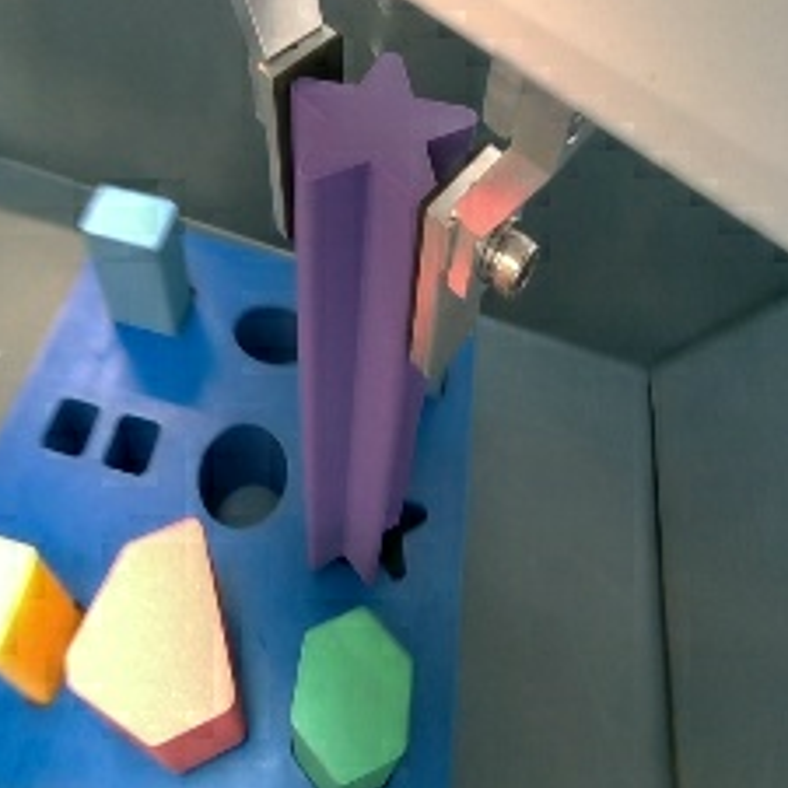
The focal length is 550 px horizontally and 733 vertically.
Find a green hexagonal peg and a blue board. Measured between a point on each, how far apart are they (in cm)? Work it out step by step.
Green hexagonal peg: at (355, 681), depth: about 17.7 cm
Blue board: at (61, 474), depth: about 25.9 cm
Offset across the image: about 14.4 cm
Depth offset = 25.9 - 17.7 = 8.2 cm
Straight-line distance = sqrt(offset across the image^2 + depth offset^2) = sqrt(14.4^2 + 8.2^2) = 16.6 cm
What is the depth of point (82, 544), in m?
0.244
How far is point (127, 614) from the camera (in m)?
0.182
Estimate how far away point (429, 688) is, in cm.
22.6
